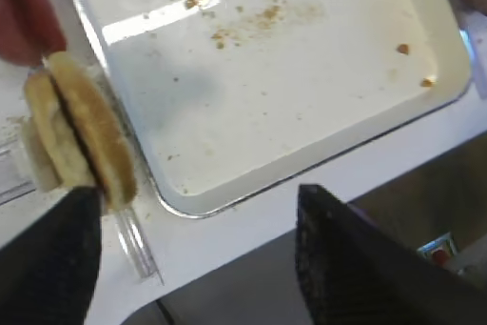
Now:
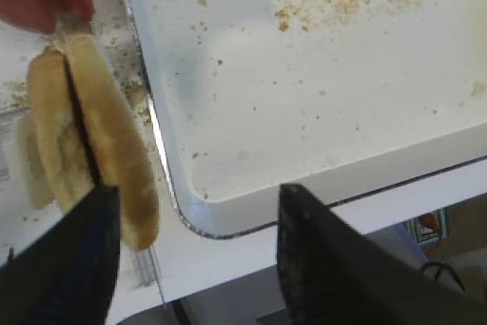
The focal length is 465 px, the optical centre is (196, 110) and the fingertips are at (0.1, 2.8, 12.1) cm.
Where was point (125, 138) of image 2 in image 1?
[99, 104]
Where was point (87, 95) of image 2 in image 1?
[65, 81]
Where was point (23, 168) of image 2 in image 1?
[29, 159]
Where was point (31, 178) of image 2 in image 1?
[37, 168]
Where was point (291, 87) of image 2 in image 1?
[237, 91]
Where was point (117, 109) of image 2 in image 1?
[90, 86]
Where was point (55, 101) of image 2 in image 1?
[45, 95]
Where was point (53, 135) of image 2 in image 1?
[47, 118]
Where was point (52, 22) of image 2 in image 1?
[38, 57]
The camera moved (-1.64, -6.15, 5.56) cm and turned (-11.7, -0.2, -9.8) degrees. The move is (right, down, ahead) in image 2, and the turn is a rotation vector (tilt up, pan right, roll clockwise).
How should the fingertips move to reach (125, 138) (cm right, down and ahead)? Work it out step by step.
In image 1: (99, 104)
Lens distortion: small
Corrected for the turn = (99, 104) rotated by (11.7, 0.2, 9.8) degrees = (109, -9)
Parallax in y = -9 - 138 = -147 px
Pixels from centre = -9 - 110 = -119 px
Depth = (focal length * move down - pixels from centre * move ahead) / parallax = (465 * (-6.15) - (-119) * 5.56) / (-147) = (-2859.75 - (-661.64)) / (-147) = -2198.11 / (-147) = 15.0 cm
Right of the camera = (x - centre x) * depth / focal length = (125 - 196) * 15.0 / 465 = -2.3 cm
Down from the camera = (y - centre y) * depth / focal length = (138 - 110) * 15.0 / 465 = 0.9 cm
Offset = (right, down, depth) - fingertips = (-2.3, 0.9, 15.0) - (0.1, 2.8, 12.1) = (-2.4, -1.9, 2.9) cm
Between the fingers? no
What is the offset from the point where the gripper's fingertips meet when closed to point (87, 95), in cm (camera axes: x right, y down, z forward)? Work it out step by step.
In image 1: (65, 81)
Lens distortion: small
Corrected for the turn = (65, 81) rotated by (11.7, 0.2, 9.8) degrees = (77, -39)
Parallax in y = -39 - 95 = -134 px
Pixels from centre = -39 - 110 = -149 px
Depth = (focal length * move down - pixels from centre * move ahead) / parallax = (465 * (-6.15) - (-149) * 5.56) / (-134) = (-2859.75 - (-828.44)) / (-134) = -2031.31 / (-134) = 15.2 cm
Right of the camera = (x - centre x) * depth / focal length = (87 - 196) * 15.2 / 465 = -3.6 cm
Down from the camera = (y - centre y) * depth / focal length = (95 - 110) * 15.2 / 465 = -0.5 cm
Offset = (right, down, depth) - fingertips = (-3.6, -0.5, 15.2) - (0.1, 2.8, 12.1) = (-3.7, -3.3, 3.1) cm
Between the fingers? no
